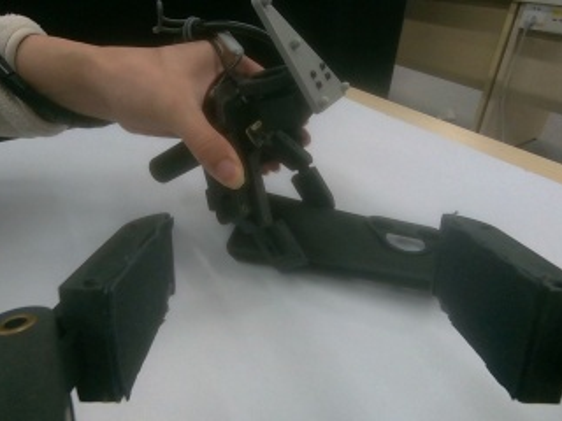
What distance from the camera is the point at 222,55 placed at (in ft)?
0.831

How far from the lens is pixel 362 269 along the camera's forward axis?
0.264 metres

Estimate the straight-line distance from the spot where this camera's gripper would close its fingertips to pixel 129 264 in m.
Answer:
0.054

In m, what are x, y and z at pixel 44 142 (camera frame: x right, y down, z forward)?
(-0.297, -0.085, 0.469)

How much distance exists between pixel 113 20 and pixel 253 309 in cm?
96.6

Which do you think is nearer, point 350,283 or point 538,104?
point 350,283

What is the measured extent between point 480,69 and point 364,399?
1.759 m

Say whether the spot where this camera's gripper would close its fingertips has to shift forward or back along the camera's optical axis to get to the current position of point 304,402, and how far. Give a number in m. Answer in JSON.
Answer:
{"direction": "forward", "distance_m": 0.091}

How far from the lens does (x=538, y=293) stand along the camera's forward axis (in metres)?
0.069

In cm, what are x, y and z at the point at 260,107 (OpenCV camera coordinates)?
(-1.3, -6.4, 23.6)

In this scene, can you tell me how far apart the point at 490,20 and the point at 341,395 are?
174.5 cm

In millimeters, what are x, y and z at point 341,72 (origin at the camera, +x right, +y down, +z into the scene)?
(255, -583, 1619)

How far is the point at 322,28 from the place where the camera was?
59.60 inches

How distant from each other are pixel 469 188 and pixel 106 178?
375mm

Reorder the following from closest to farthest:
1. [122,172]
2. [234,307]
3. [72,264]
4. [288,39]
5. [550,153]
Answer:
[288,39]
[234,307]
[72,264]
[122,172]
[550,153]

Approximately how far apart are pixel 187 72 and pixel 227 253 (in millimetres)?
138

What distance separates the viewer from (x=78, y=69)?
0.229 meters

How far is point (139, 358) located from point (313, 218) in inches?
9.65

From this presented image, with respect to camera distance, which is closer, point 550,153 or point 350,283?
point 350,283

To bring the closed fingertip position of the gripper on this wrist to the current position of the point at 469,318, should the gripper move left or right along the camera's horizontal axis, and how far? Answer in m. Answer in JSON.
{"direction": "right", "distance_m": 0.038}

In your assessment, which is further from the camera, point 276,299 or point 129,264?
point 276,299

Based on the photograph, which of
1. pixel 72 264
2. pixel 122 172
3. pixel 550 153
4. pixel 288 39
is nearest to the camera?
pixel 288 39

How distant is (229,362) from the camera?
8.77 inches

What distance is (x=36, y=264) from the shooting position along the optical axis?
0.290 metres

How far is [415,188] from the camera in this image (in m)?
0.387

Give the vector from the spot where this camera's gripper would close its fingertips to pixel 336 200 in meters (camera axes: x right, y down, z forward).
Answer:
(0.047, -0.016, 0.255)

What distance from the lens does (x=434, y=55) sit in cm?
175.9
